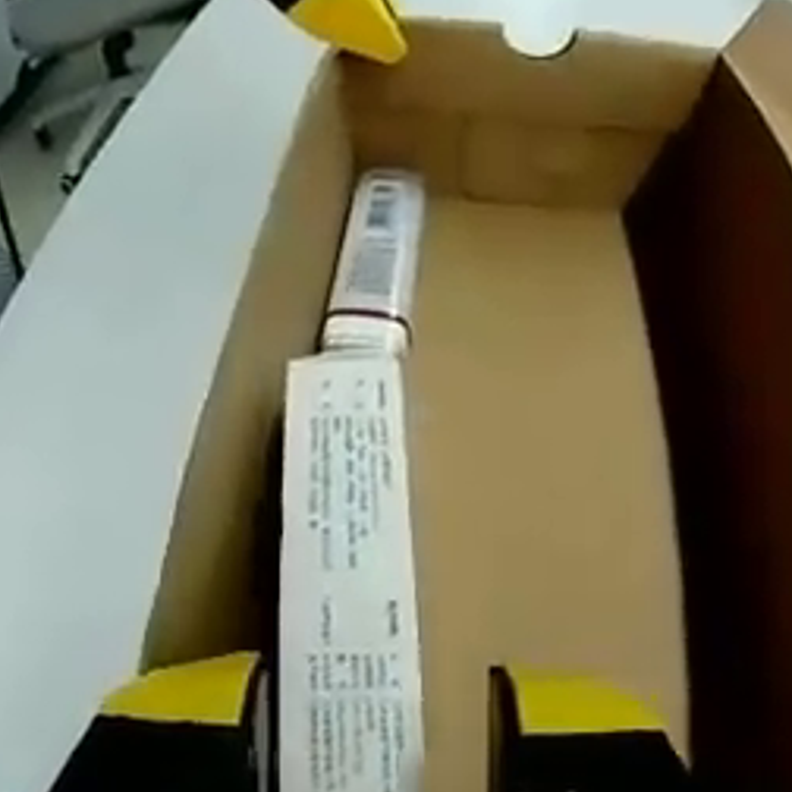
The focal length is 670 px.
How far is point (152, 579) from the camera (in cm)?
19.1
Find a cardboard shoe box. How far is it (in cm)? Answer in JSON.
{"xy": [749, 473], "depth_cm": 18.1}
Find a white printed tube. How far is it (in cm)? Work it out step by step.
Position in the image: (388, 212)
Edges: (340, 258), (415, 266)
Size in pixels = √((415 − 340)² + (266 − 258)²) = 75 px
True size ≈ 2.6 cm
Depth = focal length × true size ÷ size in pixels = 670 × 2.6 ÷ 75 = 23.2 cm
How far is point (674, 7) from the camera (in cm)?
46.4
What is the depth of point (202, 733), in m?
0.082
